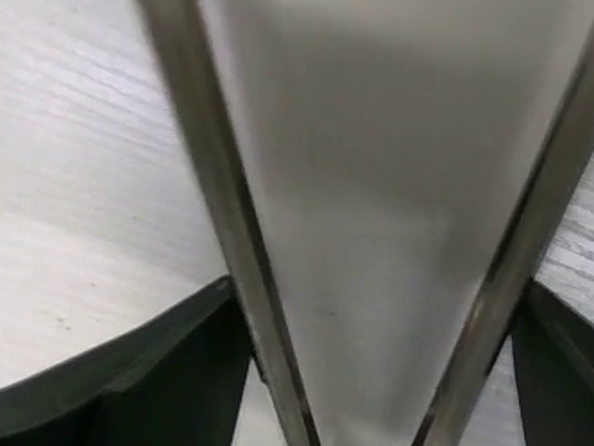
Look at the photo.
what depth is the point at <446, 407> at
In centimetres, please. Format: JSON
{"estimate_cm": 16.5}
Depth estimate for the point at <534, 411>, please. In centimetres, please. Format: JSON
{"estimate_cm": 9.1}
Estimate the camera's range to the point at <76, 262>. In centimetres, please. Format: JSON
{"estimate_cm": 15.7}
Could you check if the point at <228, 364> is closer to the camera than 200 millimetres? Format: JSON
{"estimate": true}
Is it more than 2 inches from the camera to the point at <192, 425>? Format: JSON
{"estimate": true}
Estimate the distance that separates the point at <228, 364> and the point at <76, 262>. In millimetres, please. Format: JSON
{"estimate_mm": 55}
